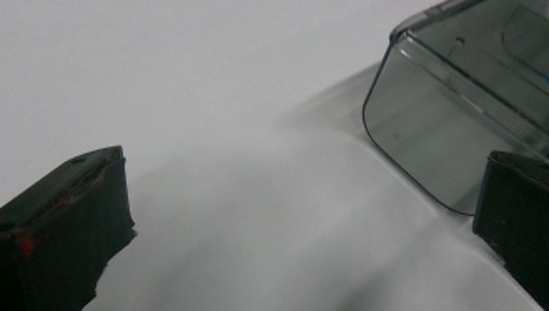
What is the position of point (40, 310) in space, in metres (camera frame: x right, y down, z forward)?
(-0.039, 0.026, 0.060)

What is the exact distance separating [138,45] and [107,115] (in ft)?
0.15

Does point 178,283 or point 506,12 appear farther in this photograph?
point 506,12

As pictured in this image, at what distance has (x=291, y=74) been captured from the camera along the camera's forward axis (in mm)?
175

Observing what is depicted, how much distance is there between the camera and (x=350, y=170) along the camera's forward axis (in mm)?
145

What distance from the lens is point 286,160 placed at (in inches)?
5.68

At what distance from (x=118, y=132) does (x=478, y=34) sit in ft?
0.59

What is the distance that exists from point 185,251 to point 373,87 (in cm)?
9.0

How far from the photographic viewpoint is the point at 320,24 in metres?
0.20

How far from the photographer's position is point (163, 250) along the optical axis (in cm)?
11.7

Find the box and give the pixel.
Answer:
[499,90]

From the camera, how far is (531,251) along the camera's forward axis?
7.7cm

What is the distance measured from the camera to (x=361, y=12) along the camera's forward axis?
21.6cm

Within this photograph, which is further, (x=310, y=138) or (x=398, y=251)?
(x=310, y=138)

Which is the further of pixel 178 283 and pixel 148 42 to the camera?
pixel 148 42

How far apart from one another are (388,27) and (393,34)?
0.09 metres

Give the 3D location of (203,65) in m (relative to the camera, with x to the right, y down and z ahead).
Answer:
(-0.034, -0.043, 0.170)

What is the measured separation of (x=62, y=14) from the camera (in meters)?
0.18
